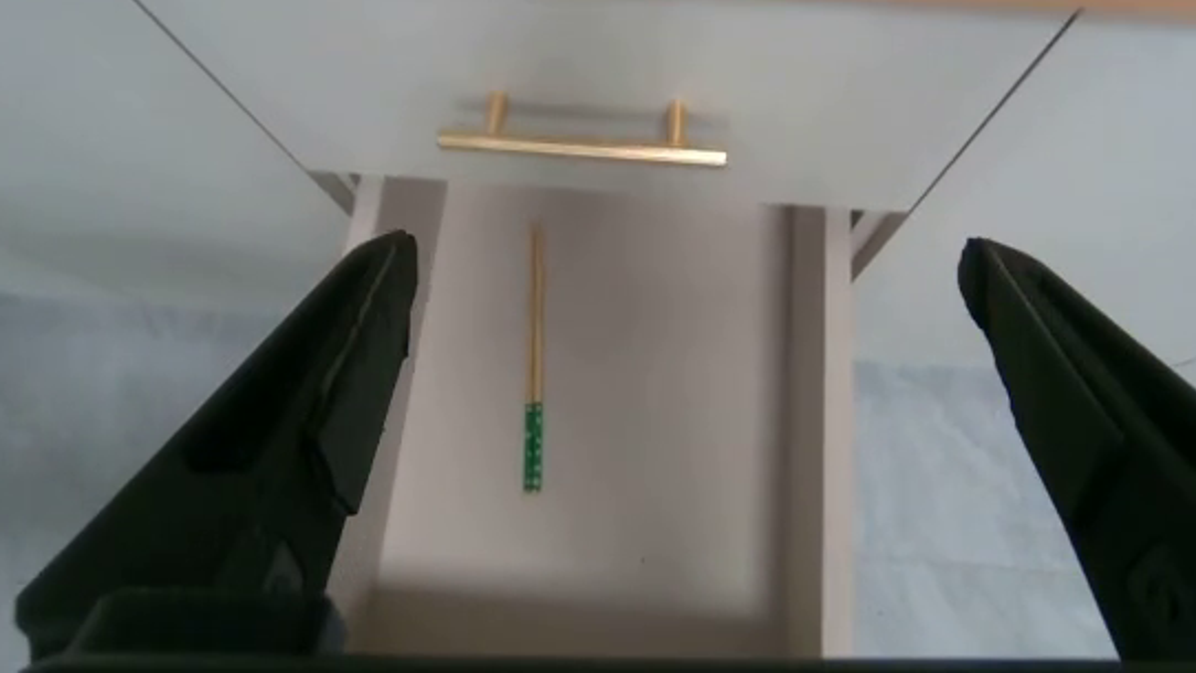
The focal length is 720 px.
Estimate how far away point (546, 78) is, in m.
0.366
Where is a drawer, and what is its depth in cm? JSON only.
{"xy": [844, 91], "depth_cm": 36.2}
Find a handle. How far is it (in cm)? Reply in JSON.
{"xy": [671, 151], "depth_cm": 37.4}
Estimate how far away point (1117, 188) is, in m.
0.448
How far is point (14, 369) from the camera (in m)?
1.011
